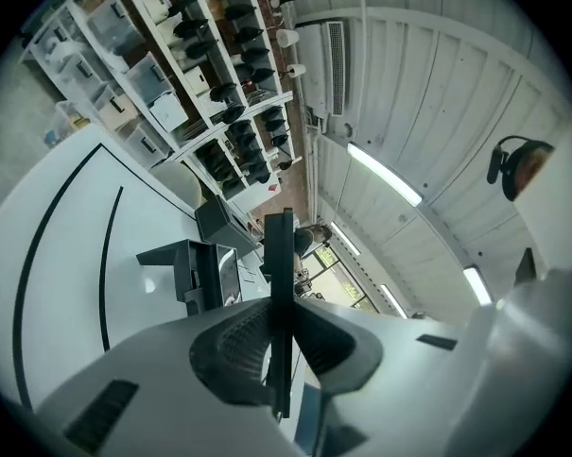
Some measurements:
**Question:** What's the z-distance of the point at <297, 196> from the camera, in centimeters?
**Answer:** That's 450.9 cm.

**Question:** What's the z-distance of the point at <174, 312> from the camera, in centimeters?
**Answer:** That's 15.5 cm.

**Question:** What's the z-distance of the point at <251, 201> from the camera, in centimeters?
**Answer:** That's 255.7 cm.

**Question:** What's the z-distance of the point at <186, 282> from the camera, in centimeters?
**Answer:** That's 12.6 cm.

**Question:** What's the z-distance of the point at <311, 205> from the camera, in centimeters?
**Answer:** That's 490.9 cm.

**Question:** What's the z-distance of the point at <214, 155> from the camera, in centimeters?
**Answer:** That's 146.1 cm.

